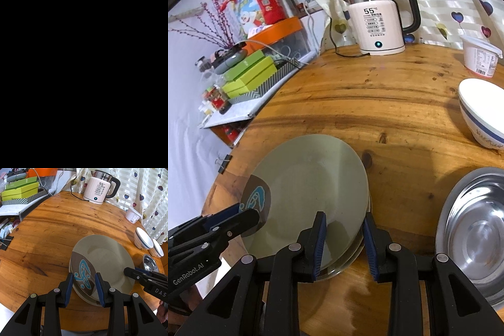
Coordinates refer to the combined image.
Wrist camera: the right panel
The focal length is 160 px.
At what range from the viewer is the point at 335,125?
24.1 centimetres

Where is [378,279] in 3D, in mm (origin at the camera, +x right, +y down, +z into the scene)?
(21, 54, 62)

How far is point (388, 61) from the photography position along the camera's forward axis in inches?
12.78

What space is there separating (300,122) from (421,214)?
0.24 meters

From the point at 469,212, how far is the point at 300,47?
2.684 feet

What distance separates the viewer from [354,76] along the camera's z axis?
31.5 centimetres

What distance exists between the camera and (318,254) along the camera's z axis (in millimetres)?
79

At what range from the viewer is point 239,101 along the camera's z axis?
534mm

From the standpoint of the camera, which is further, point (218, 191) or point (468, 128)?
point (218, 191)

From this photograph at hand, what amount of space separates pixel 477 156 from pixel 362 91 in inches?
8.83

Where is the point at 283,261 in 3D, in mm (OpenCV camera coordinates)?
(-26, 45, 64)

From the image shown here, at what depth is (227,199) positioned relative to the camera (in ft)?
0.80

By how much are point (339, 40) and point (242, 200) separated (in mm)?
709

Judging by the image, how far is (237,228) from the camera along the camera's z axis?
0.12 metres

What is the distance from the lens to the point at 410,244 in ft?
0.41

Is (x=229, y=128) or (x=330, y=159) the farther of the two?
(x=229, y=128)

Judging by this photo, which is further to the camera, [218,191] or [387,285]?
[218,191]
